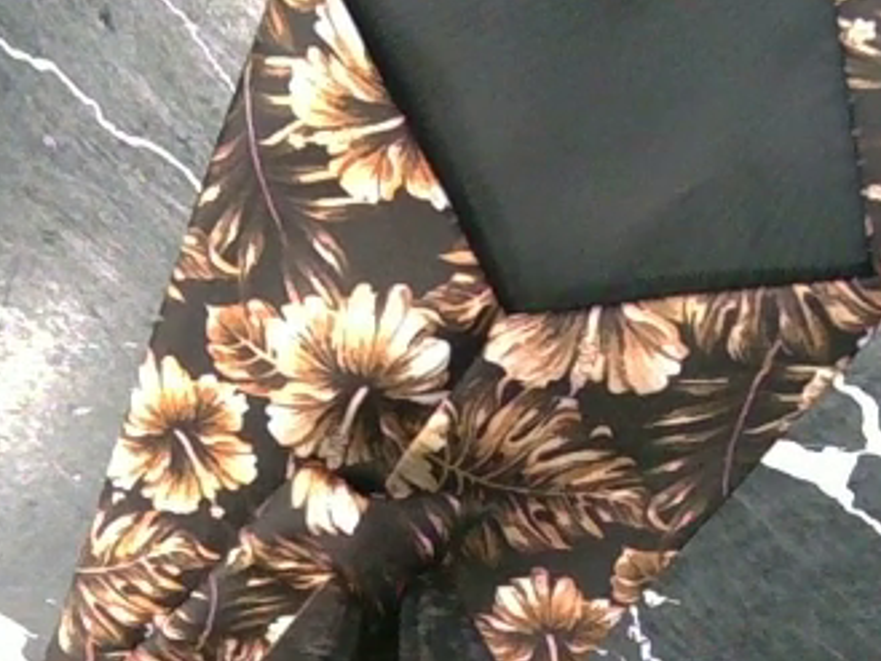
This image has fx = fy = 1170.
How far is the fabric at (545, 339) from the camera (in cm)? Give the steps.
Physical size ≈ 7.6 cm
Endpoints: (193, 217), (790, 424)
Size in pixels = √((790 - 193)² + (424 - 217)²) = 632 px
Distance = focal length × physical size / size in pixels = 1170 × 7.6 / 632 = 14.1 cm
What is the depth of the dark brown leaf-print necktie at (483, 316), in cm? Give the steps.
Physical size ≈ 7.5 cm
Endpoints: (193, 216), (788, 422)
Size in pixels = √((788 - 193)² + (422 - 216)²) = 630 px
Distance = focal length × physical size / size in pixels = 1170 × 7.5 / 630 = 13.9 cm
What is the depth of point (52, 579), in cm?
18.2
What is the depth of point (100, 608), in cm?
17.3
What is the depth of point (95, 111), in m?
0.142
